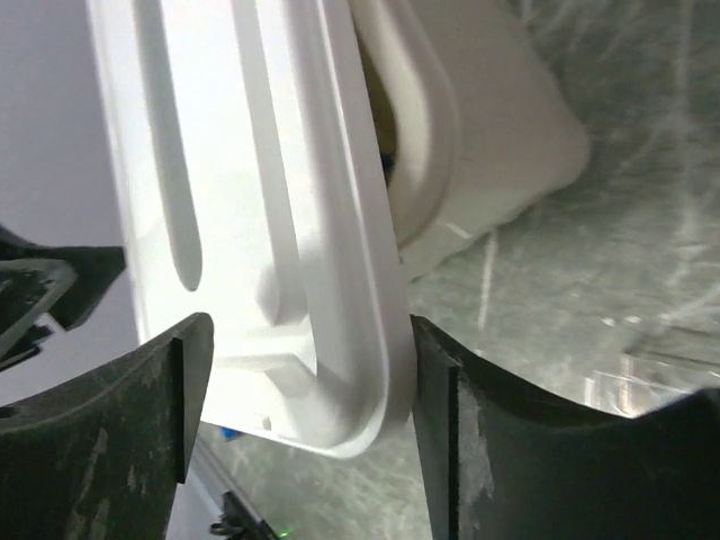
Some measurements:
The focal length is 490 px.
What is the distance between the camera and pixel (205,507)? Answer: 70.4 centimeters.
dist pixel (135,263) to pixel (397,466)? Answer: 23.8 centimeters.
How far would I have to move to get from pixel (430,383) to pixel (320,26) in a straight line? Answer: 9.6 centimeters.
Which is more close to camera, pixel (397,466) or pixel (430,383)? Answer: Pixel (430,383).
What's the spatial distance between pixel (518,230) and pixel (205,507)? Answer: 65.2 centimeters.
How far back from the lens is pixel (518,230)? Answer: 27.0 centimeters.
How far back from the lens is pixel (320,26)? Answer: 12.7 centimeters.
